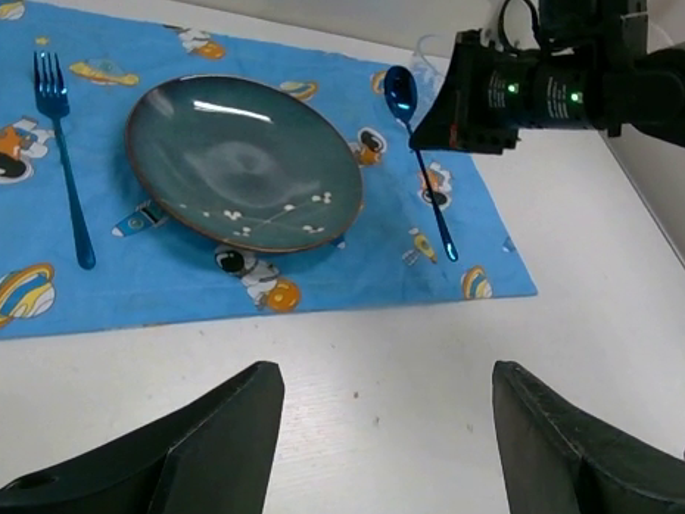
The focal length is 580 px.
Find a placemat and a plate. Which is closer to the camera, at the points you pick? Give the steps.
Placemat: at (8, 279), depth ≈ 39.7 cm
Plate: at (236, 159), depth ≈ 53.9 cm
Depths: 39.7 < 53.9
Answer: placemat
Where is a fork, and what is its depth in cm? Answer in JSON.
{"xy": [50, 83], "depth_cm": 49.2}
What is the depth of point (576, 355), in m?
0.619
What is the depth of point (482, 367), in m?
0.550
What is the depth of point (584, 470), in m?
0.077
